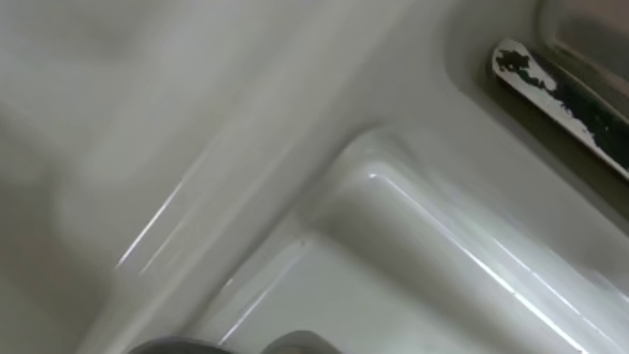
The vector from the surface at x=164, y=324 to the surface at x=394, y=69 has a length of 7.7 centimetres.
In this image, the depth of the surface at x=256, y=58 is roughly 12.4 centimetres.
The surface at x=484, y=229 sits 12.8 centimetres from the camera.
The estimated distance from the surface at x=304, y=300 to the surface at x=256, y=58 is 5.5 centimetres.
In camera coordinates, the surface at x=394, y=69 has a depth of 12.3 centimetres.
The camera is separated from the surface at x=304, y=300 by 13.2 centimetres.
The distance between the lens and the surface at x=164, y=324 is 13.3 centimetres.
